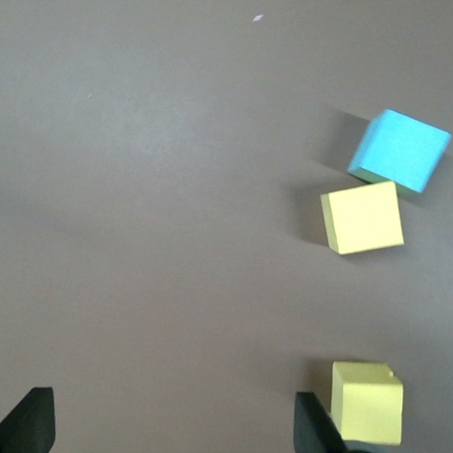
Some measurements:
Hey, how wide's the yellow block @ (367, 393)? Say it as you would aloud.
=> seven centimetres
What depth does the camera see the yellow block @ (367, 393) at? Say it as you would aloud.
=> forty-one centimetres
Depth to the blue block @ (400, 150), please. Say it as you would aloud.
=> thirty-eight centimetres
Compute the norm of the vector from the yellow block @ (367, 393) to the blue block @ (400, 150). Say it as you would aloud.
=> twenty-four centimetres
